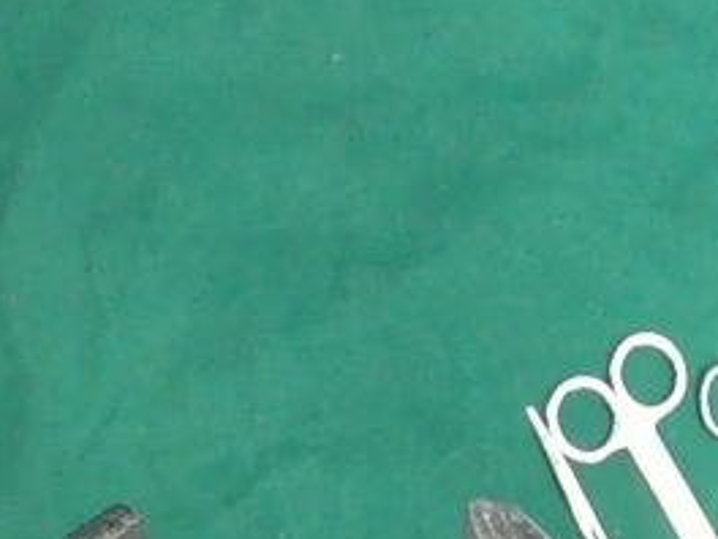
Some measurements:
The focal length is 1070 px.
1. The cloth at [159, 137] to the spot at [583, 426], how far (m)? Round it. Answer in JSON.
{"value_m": 0.16}
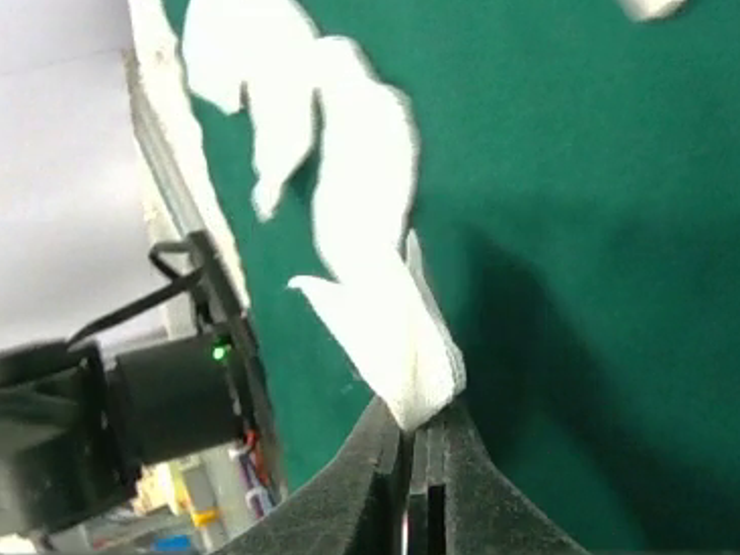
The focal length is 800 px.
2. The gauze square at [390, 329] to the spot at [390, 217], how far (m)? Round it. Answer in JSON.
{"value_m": 0.06}
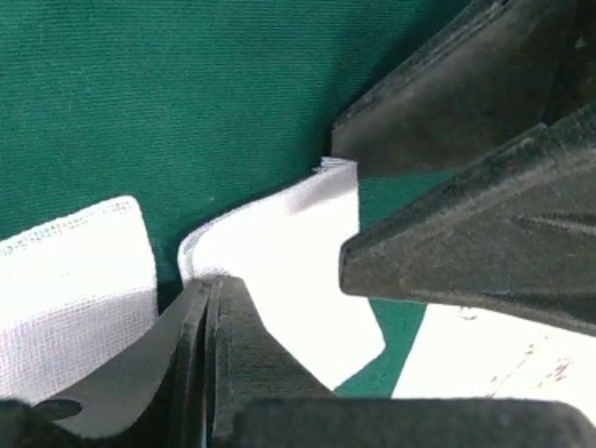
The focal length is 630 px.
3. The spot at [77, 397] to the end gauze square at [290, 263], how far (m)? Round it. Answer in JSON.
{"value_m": 0.08}
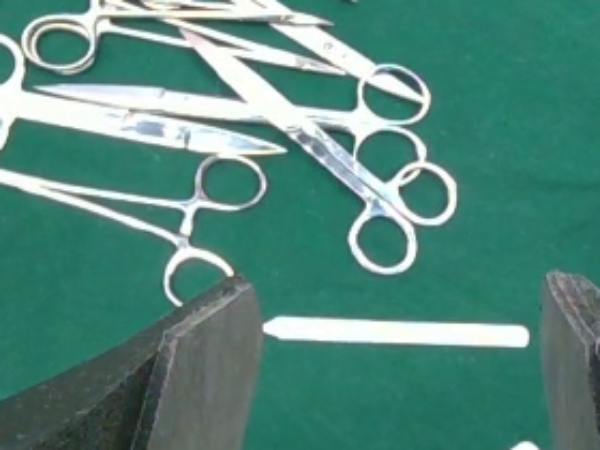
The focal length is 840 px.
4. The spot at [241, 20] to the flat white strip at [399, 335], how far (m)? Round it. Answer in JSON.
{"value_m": 0.15}
